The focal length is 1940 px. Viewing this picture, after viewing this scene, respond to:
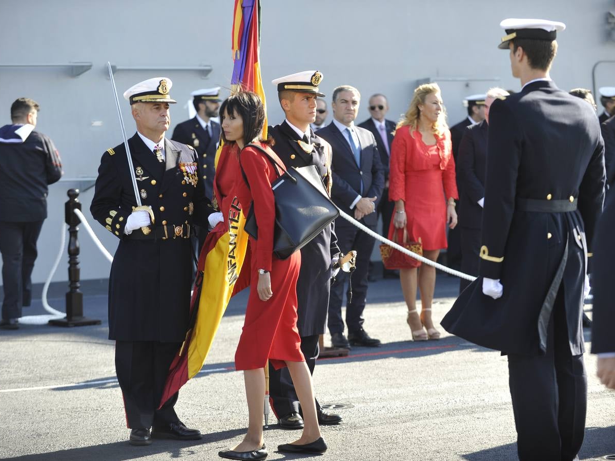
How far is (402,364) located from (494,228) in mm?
6752

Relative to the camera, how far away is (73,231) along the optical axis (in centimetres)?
2000

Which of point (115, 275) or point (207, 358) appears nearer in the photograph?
point (115, 275)

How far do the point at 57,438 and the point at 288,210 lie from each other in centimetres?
214

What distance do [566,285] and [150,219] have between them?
2.96 metres

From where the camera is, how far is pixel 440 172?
55.9 feet

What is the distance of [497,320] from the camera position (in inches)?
324

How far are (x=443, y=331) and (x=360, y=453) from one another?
8243mm

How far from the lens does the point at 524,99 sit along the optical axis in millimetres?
8250

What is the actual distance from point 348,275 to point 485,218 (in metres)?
8.07

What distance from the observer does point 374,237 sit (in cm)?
1596

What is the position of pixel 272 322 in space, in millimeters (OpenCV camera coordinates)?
(-173, 460, 9703)

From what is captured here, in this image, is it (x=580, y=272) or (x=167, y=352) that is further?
(x=167, y=352)

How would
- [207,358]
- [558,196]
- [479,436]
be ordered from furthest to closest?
[207,358] → [479,436] → [558,196]

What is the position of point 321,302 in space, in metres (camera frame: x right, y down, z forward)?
(0.08, 0.40, 10.80)

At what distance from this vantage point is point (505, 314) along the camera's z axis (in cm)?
823

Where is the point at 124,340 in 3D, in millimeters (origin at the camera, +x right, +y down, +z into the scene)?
(-1008, 605, 10671)

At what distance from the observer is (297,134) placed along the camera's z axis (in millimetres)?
10820

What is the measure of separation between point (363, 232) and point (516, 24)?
314 inches

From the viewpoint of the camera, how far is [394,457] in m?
9.68

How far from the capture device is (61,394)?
43.7ft

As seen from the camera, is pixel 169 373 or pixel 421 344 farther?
pixel 421 344

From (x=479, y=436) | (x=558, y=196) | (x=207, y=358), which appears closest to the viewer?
(x=558, y=196)
